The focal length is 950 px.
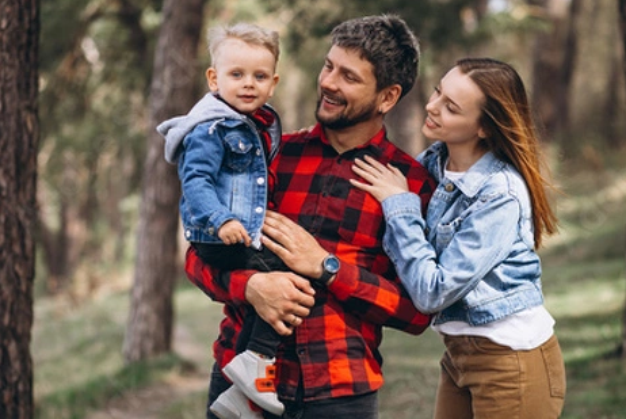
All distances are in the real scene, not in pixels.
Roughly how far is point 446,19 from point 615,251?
17.4 feet

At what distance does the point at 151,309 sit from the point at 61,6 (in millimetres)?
5127

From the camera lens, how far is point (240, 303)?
3.15 meters

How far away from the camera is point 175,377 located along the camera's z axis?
33.4 ft

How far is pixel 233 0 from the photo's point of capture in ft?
51.6

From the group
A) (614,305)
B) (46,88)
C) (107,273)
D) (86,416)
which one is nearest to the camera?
(86,416)

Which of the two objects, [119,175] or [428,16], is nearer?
[428,16]

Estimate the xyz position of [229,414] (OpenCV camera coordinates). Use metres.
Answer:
(-0.27, 0.66, 3.08)

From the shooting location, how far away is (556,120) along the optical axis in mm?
22114

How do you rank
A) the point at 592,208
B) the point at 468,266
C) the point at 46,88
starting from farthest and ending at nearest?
1. the point at 592,208
2. the point at 46,88
3. the point at 468,266

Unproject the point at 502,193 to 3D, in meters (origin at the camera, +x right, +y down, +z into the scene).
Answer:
(0.63, -0.05, 3.15)

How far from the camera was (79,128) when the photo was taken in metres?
15.9

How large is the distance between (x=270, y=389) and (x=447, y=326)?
27.0 inches

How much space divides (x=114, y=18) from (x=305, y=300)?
12.9 m

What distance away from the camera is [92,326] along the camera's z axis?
1630 centimetres

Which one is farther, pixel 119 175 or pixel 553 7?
pixel 119 175

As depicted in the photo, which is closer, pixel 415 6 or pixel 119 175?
pixel 415 6

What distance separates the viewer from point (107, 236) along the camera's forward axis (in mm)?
35810

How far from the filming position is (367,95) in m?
3.22

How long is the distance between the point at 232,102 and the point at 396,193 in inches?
25.8

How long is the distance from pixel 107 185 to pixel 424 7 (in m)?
20.6

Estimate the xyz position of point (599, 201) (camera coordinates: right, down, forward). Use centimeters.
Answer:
(567, -16, 1871)

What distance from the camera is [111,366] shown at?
11334mm
